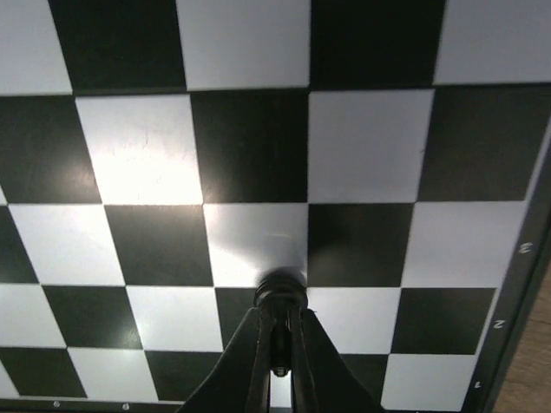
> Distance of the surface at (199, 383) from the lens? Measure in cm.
~14.0 cm
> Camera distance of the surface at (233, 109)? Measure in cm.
~9.0 cm
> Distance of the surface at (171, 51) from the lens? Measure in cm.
~8.5 cm
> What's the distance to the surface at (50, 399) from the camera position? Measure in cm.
~14.9 cm
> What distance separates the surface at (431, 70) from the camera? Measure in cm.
~8.4 cm
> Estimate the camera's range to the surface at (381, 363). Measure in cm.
~13.0 cm
